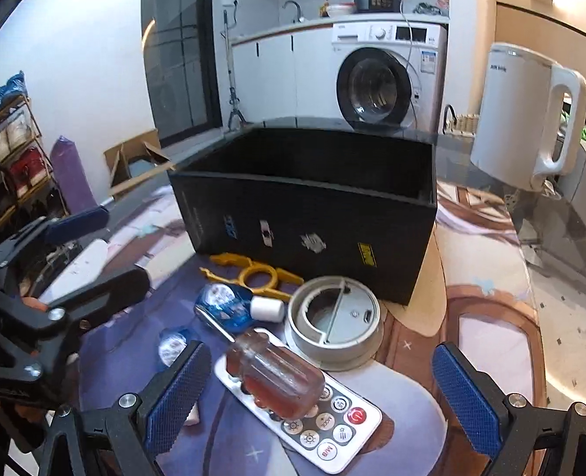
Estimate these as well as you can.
* **deeper object, the spot at pixel (x=352, y=413) vs the spot at pixel (x=205, y=76):** the spot at pixel (x=205, y=76)
* **closer: the spot at pixel (x=311, y=221) or the spot at pixel (x=261, y=344):** the spot at pixel (x=261, y=344)
* **sensor-to-spot at pixel (x=269, y=261) distance:** 7.3 inches
